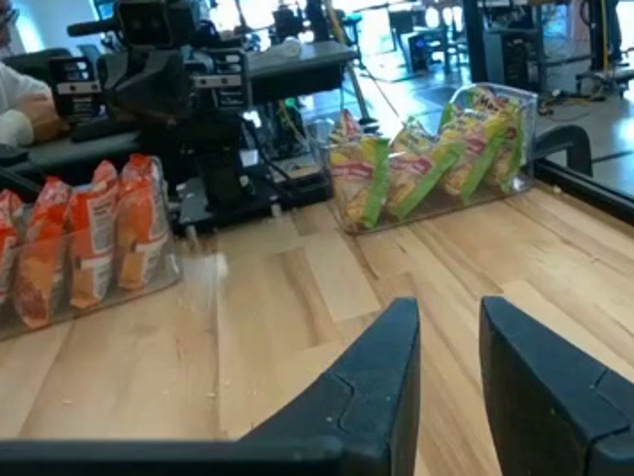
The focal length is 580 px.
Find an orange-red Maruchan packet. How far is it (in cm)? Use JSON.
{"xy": [41, 252], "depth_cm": 53.7}
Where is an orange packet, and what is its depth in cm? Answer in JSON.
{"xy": [93, 200], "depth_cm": 55.4}
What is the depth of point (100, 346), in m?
0.501
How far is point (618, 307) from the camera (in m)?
0.431
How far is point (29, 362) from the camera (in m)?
0.494
